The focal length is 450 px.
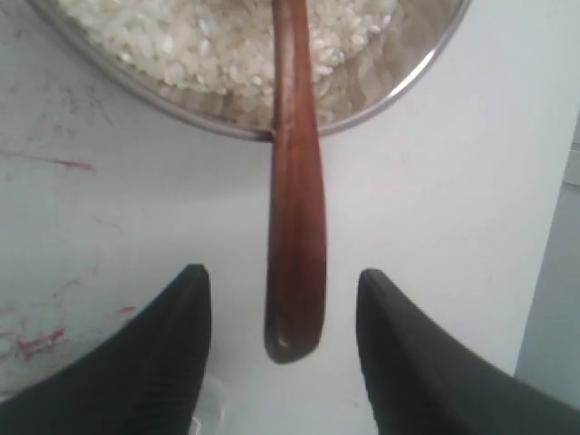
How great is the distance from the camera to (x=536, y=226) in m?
0.342

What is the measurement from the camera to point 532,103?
0.304 m

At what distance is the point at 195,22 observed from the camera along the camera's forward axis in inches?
4.46

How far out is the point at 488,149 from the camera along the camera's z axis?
0.936ft

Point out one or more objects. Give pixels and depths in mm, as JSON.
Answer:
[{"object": "wooden spoon", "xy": [294, 182], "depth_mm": 109}]

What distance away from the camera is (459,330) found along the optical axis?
12.00 inches

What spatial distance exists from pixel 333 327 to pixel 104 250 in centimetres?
12.6

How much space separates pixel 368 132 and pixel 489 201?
12.5 centimetres

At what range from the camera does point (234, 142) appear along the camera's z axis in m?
0.179

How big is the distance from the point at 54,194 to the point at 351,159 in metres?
0.129

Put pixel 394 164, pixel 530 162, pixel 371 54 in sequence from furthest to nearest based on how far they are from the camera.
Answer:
1. pixel 530 162
2. pixel 394 164
3. pixel 371 54

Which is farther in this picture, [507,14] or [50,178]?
[507,14]

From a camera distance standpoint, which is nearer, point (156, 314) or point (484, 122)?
point (156, 314)

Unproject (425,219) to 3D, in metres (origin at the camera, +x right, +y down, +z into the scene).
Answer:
(0.080, 0.013, 0.261)

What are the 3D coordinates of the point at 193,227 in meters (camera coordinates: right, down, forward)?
(-0.037, 0.012, 0.175)

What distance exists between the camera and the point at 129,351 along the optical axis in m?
0.077

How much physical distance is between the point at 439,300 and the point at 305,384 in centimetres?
10.8

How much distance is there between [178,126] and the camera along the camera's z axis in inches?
6.49
